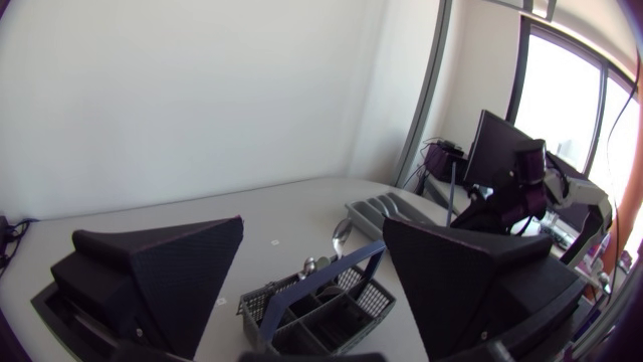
- Less than 4 cm from the camera: is that where the spot at [410, 293] is?
- no
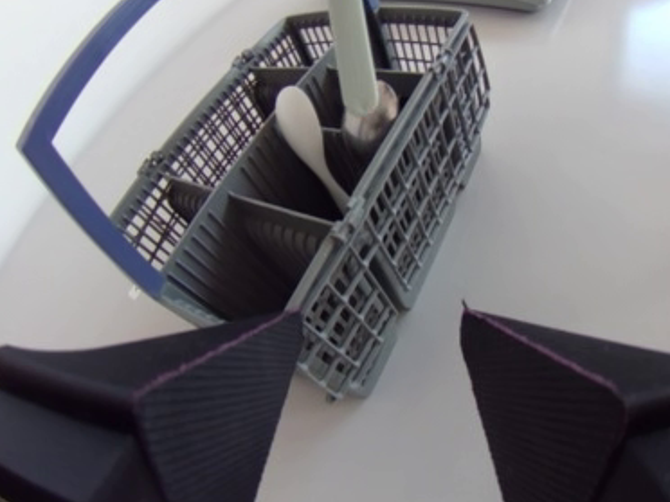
- Less than 20 cm from the camera: is that where the spot at [337, 238] is?
- yes
